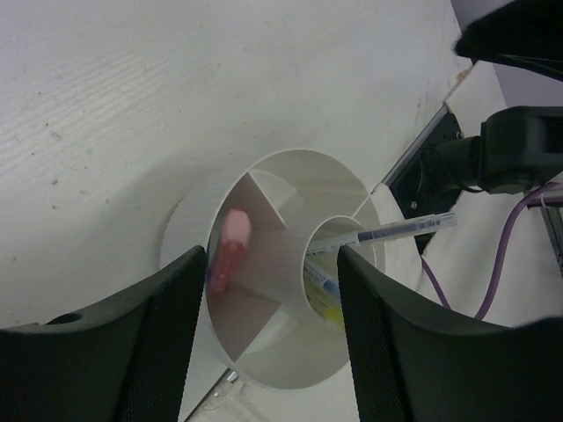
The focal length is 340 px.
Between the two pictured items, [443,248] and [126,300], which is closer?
[126,300]

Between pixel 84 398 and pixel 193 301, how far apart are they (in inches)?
2.71

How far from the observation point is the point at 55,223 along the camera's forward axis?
21.2 centimetres

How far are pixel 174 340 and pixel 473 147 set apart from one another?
40.9 cm

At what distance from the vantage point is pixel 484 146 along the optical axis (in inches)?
14.95

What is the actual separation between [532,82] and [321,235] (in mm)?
607

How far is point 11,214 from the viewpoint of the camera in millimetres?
199

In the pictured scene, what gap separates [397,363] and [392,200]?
0.36m

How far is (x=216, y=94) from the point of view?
28.4 cm

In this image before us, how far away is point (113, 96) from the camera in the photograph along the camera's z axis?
235 millimetres

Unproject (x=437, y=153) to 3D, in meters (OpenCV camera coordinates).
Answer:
(0.193, -0.077, 0.438)

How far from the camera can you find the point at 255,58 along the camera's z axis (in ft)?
1.01

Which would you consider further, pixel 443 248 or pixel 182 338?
pixel 443 248

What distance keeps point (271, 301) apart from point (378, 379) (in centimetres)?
11.4

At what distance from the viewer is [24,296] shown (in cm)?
20.1

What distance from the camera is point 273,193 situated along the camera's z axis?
0.29 m

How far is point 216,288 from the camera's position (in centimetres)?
21.2

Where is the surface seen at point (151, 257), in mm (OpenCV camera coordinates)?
(-97, 31, 246)

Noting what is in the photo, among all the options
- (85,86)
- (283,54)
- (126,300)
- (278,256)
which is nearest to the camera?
(126,300)

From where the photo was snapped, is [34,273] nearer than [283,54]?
Yes

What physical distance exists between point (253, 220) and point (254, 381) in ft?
0.30

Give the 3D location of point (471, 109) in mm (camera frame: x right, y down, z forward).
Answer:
(303, -171, 557)

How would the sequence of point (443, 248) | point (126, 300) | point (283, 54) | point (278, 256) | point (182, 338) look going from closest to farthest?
point (126, 300)
point (182, 338)
point (278, 256)
point (283, 54)
point (443, 248)
